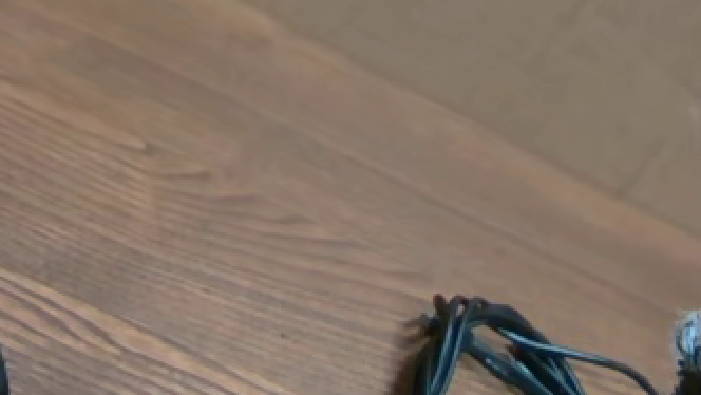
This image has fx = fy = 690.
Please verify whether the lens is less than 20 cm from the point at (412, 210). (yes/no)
No
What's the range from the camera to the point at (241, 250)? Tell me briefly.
36.3 cm, roughly.
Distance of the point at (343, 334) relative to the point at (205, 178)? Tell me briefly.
roughly 11.9 cm
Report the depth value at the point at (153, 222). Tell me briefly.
Roughly 34.8 cm from the viewpoint.
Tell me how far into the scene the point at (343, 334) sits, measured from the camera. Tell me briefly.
Depth: 35.2 cm.
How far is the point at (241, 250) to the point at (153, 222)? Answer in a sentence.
My estimate is 4.8 cm.
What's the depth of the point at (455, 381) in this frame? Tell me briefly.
Around 36.4 cm.
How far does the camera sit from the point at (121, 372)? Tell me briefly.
27.9 cm or so.
